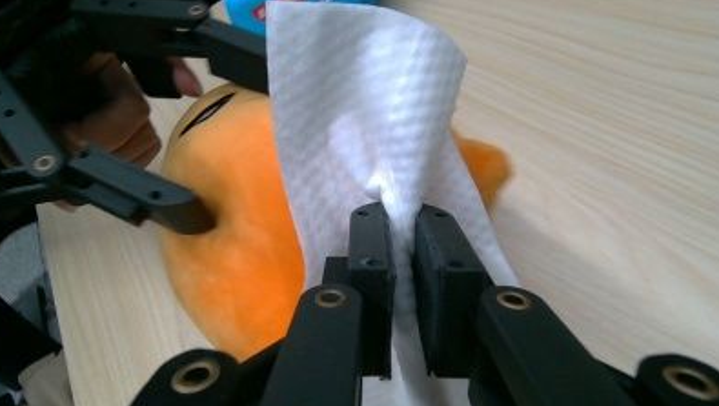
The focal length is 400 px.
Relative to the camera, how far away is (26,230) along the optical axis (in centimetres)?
154.4

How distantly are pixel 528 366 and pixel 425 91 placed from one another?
0.219ft

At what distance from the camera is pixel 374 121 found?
0.337 feet

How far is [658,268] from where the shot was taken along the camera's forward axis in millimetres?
165

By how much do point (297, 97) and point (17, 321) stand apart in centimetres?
48.5

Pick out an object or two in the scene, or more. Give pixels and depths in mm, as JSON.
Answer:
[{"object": "white wipe", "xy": [364, 124], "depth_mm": 104}]

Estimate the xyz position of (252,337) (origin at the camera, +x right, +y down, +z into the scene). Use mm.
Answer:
(-30, 37, 109)

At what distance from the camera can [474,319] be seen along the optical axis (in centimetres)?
7.4

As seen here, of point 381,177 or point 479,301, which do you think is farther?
point 381,177

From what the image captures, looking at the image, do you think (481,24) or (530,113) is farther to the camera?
(481,24)

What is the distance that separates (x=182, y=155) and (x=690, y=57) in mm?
276

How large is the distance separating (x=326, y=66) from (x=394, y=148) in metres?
0.026

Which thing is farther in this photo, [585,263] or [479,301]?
[585,263]

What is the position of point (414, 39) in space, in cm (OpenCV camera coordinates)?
(1.3, -3.9, 9.5)

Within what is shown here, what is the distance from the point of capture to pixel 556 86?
24.4 cm

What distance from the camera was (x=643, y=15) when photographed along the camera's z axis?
260 mm

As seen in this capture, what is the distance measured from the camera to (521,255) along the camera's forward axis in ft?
0.607

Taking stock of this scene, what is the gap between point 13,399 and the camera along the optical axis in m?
0.334
